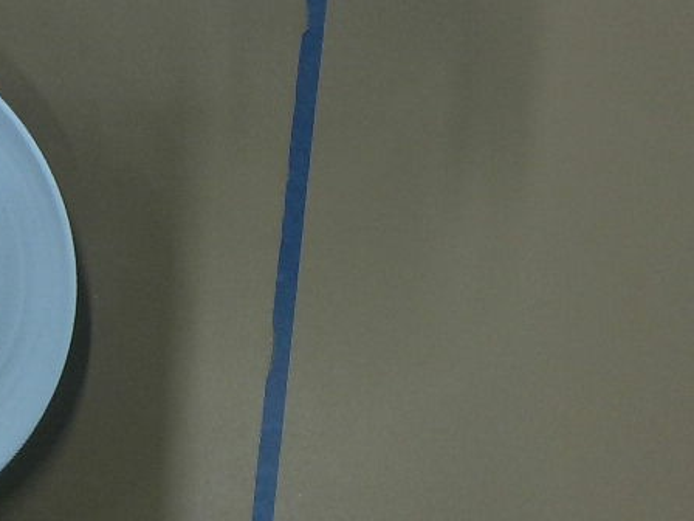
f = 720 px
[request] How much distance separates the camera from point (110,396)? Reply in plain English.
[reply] The depth is 33.2 cm.
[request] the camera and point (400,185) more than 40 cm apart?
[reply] no
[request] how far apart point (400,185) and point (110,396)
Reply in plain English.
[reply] 16.7 cm or so.
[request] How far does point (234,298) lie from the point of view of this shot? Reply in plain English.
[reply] 33.1 cm, roughly.
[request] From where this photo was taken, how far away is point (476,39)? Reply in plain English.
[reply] Approximately 32.9 cm.
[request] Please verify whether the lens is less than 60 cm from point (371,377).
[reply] yes
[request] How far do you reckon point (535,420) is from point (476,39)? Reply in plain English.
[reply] ~18.1 cm
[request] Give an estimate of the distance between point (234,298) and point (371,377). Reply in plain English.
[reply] Close to 7.4 cm.
